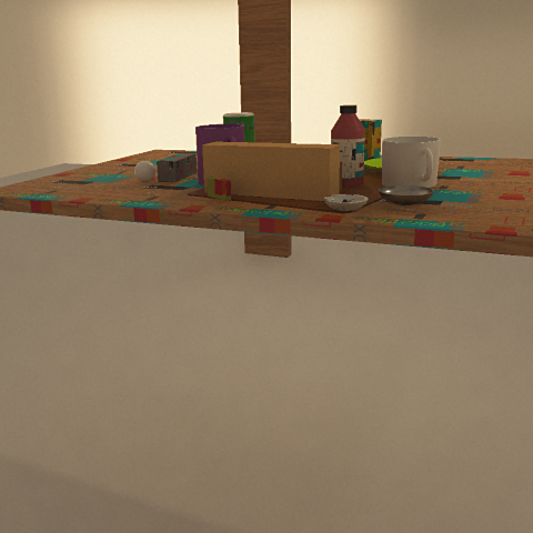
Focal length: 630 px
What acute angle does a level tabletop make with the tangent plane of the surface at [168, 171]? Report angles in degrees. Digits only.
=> 90
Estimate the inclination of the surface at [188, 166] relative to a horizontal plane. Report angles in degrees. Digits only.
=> 90
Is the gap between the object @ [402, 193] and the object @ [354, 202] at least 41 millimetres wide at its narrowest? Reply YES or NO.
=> NO
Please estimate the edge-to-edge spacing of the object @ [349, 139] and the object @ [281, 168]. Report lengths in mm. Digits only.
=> 86
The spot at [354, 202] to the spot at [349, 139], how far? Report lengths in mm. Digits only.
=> 219
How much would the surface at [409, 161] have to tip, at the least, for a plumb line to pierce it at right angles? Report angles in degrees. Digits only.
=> 89
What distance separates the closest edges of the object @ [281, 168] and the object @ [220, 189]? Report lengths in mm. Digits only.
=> 14
